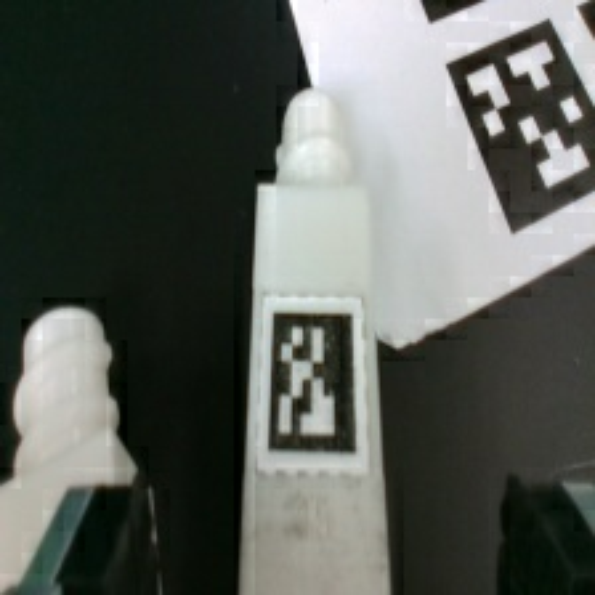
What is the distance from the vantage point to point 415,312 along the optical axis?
13.8 centimetres

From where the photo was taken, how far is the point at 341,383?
0.316 feet

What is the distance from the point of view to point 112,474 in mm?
90

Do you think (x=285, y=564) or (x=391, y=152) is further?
(x=391, y=152)

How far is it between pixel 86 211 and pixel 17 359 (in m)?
0.036

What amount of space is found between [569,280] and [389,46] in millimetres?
85

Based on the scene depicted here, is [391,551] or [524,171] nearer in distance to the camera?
[391,551]

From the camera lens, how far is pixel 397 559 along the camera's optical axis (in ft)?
0.378

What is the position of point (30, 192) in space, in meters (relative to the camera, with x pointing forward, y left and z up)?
(0.156, 0.100, 0.021)

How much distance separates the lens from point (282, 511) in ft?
0.288

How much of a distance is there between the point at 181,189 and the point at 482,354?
108mm

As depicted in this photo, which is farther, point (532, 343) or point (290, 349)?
point (532, 343)

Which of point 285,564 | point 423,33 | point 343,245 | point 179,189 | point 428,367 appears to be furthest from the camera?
point 423,33

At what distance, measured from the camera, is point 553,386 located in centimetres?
13.0

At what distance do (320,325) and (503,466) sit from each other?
0.063 metres

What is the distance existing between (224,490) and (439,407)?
66mm

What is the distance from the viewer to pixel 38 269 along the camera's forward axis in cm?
14.5

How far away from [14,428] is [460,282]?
0.144 m

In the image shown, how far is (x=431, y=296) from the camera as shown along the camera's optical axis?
140 millimetres

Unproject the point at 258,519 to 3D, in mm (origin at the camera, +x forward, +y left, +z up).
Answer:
(87, 9, -27)

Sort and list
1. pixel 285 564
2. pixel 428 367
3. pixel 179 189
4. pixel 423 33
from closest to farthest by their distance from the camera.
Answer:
1. pixel 285 564
2. pixel 428 367
3. pixel 179 189
4. pixel 423 33

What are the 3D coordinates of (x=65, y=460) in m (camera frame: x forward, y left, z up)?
(0.090, 0.051, -0.020)

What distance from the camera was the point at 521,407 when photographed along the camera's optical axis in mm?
128
